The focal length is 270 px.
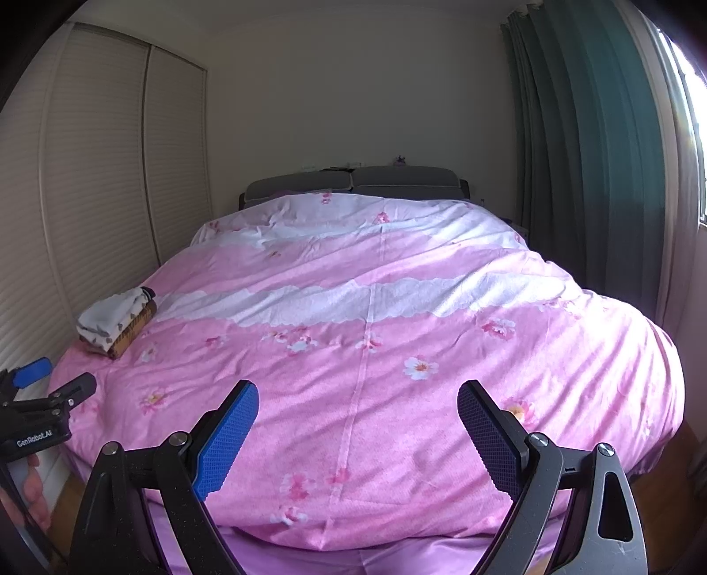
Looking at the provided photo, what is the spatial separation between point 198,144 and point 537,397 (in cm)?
282.9

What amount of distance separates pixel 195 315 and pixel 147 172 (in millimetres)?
1567

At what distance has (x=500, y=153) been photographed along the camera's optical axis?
200.0 centimetres

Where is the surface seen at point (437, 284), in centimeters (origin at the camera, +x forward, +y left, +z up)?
(62.3, -19.0, 4.6)

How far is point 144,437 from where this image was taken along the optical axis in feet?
0.992

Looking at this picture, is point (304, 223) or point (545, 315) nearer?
point (545, 315)

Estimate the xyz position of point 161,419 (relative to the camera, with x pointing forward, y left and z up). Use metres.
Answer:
(0.334, 0.325, -0.192)

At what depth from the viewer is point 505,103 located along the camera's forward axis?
69.01 inches

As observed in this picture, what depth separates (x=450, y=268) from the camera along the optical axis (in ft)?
2.232

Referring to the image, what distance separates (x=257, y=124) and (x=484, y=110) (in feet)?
6.902

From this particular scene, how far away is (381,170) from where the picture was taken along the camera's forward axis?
2027 mm

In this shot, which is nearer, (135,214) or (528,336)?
(528,336)

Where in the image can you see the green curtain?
[587, 155]

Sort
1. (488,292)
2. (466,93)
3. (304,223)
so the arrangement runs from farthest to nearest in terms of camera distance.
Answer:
1. (466,93)
2. (304,223)
3. (488,292)

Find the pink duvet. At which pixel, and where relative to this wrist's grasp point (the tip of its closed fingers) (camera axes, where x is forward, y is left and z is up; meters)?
[366, 354], offset (0.363, -0.018, -0.056)

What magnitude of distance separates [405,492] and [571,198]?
208.1 cm

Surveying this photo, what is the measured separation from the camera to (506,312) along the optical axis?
0.513 metres

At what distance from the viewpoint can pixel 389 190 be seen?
1974 mm

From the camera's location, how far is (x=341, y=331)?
1.813 feet
